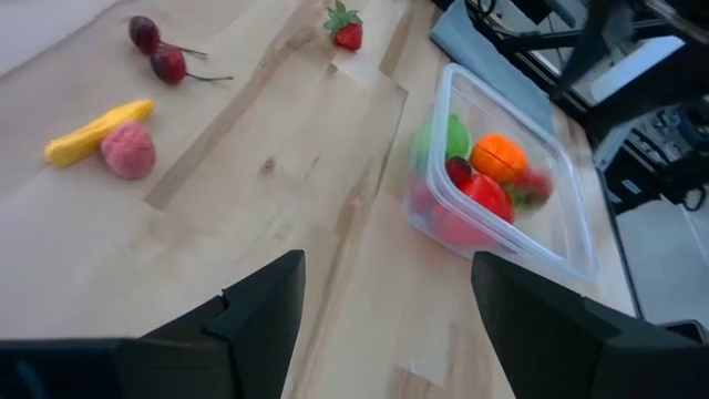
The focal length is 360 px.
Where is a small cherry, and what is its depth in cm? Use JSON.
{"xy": [144, 31], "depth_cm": 23.3}
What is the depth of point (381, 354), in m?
0.227
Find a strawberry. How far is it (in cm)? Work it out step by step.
Pixel: (343, 23)
Edge pixels: (329, 19), (362, 31)
Span in pixels = sqrt((362 - 329)^2 + (31 - 19)^2) = 35 px
Physical span ≈ 3.5 cm
Distance from the camera = focal length * physical span / span in pixels = 360 * 3.5 / 35 = 36.0 cm
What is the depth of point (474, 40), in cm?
55.1
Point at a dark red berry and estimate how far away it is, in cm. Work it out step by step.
Pixel: (459, 170)
Edge pixels: (451, 157), (467, 181)
Span in pixels = sqrt((467 - 451)^2 + (181 - 157)^2) = 29 px
Physical span ≈ 2.2 cm
Distance from the camera = focal length * physical span / span in pixels = 360 * 2.2 / 29 = 27.3 cm
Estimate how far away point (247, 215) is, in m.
0.226
